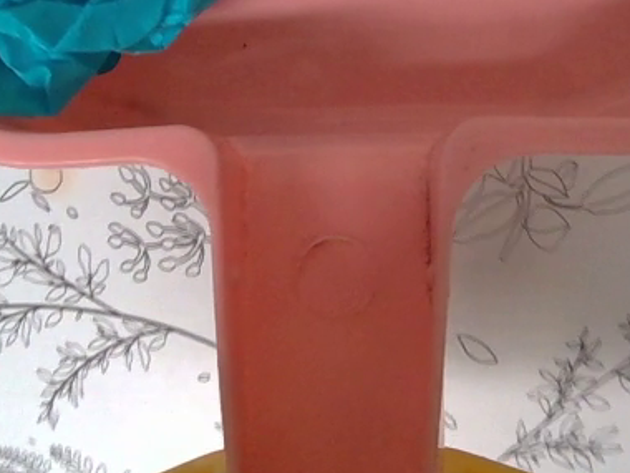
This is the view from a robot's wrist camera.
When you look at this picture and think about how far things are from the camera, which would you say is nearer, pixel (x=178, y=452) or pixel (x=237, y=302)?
pixel (x=237, y=302)
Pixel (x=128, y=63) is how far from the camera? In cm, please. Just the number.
11.1
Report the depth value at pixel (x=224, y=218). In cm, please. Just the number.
6.9
